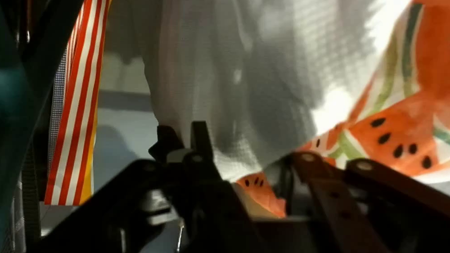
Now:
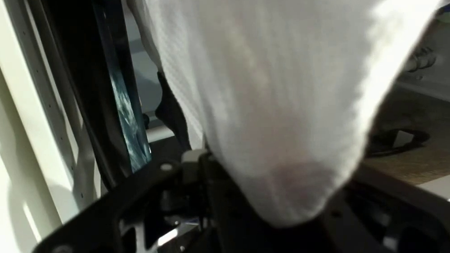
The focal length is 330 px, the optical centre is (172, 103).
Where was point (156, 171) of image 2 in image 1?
on the gripper
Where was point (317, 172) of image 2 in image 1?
moved
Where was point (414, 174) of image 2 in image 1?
out of view
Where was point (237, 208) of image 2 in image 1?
on the gripper
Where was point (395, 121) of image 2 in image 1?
out of view
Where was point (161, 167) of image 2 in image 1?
on the gripper
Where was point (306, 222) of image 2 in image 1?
on the gripper
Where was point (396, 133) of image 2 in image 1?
out of view
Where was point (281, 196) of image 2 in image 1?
on the gripper
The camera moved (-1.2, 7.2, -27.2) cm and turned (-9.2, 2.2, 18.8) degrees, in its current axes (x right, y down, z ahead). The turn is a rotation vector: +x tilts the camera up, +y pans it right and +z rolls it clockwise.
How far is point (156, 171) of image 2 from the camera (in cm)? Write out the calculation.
In image 1: it moves with the camera, so can't triangulate
Depth by eye ≈ 11.5 cm
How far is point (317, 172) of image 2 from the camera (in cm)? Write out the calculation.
In image 1: it moved, so can't triangulate
Depth by eye ≈ 9.4 cm
